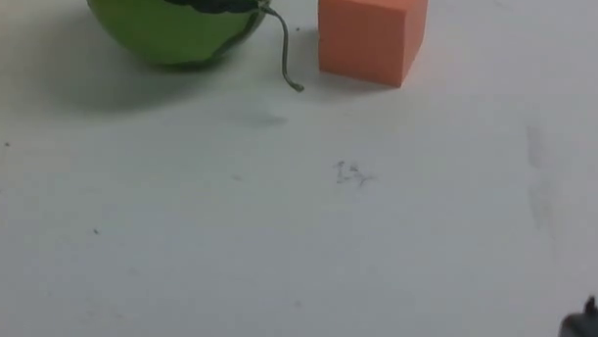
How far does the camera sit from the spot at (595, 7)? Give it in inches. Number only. 15.1
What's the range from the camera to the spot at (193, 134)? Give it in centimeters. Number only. 33.3
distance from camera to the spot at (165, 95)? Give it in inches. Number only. 13.8
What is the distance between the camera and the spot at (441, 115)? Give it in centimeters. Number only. 33.6
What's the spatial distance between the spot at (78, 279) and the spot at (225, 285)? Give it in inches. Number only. 1.9
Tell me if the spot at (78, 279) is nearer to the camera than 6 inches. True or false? false
